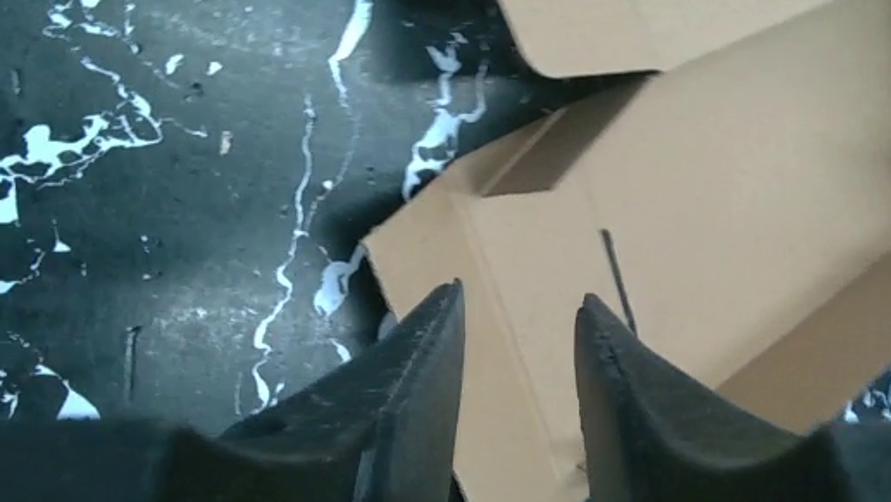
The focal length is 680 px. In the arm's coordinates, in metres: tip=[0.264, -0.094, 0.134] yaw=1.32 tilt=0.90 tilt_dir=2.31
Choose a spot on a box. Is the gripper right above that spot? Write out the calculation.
Box: at (785, 204)
Where the gripper would land: (376, 244)
Gap right in the image ≈ 0.253 m
Gap up in the image ≈ -0.008 m (as if seen from straight overhead; perspective puts the point's pixel above the landing spot)
Image right, in the arm's axes = (cos(yaw), sin(yaw)) = (cos(1.32), sin(1.32)) = (0.248, 0.969)
Image up, in the arm's axes = (-sin(yaw), cos(yaw)) = (-0.969, 0.248)
Move = gap right * image right + gap up * image up = 0.253 * (0.248, 0.969) + (-0.008) * (-0.969, 0.248) = (0.070, 0.243) m
Goal = tip + move = (0.264, -0.094) + (0.070, 0.243) = (0.334, 0.149) m
Distance to move = sqrt(0.070^2 + 0.243^2) = 0.253 m
Lined up (within 0.02 m)? 0.253 >= 0.02, so no
